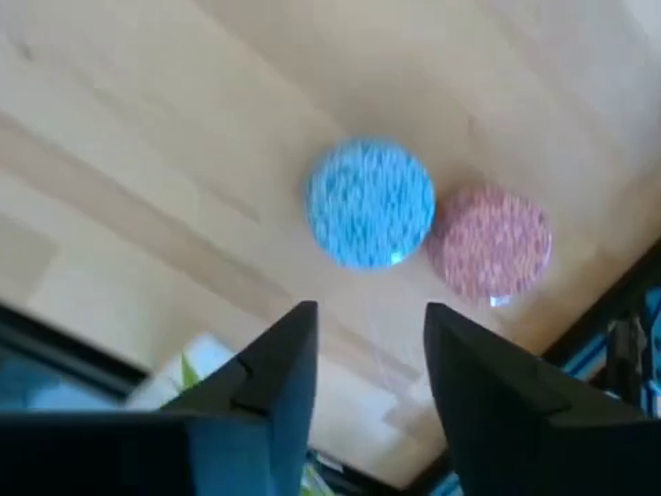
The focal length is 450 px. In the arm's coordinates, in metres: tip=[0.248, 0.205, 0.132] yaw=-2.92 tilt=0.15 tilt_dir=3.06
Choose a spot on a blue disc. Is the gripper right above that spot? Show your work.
Blue disc: pixel (372, 203)
Spot straight below the gripper: (326, 198)
Offset right in the image ~ 0.021 m
Offset up in the image ~ -0.003 m
Image right, in the arm's axes = (cos(yaw), sin(yaw)) = (cos(-2.92), sin(-2.92)) = (-0.976, -0.220)
Image up, in the arm's axes = (-sin(yaw), cos(yaw)) = (0.220, -0.976)
Move = offset right * image right + offset up * image up = 0.021 * (-0.976, -0.220) + (-0.003) * (0.220, -0.976) = (-0.021, -0.002) m
New position = tip + move = (0.248, 0.205) + (-0.021, -0.002) = (0.227, 0.203) m
Length of the move = sqrt((-0.021)**2 + (-0.002)**2) = 0.021 m
Lined up (within 0.02 m)? 0.021 >= 0.02, so no
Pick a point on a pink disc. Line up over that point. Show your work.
Pink disc: pixel (492, 241)
Spot straight below the gripper: (326, 198)
Offset right in the image ~ 0.085 m
Offset up in the image ~ -0.025 m
Image right, in the arm's axes = (cos(yaw), sin(yaw)) = (cos(-2.92), sin(-2.92)) = (-0.976, -0.220)
Image up, in the arm's axes = (-sin(yaw), cos(yaw)) = (0.220, -0.976)
Move = offset right * image right + offset up * image up = 0.085 * (-0.976, -0.220) + (-0.025) * (0.220, -0.976) = (-0.088, 0.006) m
New position = tip + move = (0.248, 0.205) + (-0.088, 0.006) = (0.160, 0.211) m
Length of the move = sqrt((-0.088)**2 + 0.006**2) = 0.088 m
Already lined up (within 0.02 m)? 0.088 >= 0.02, so no
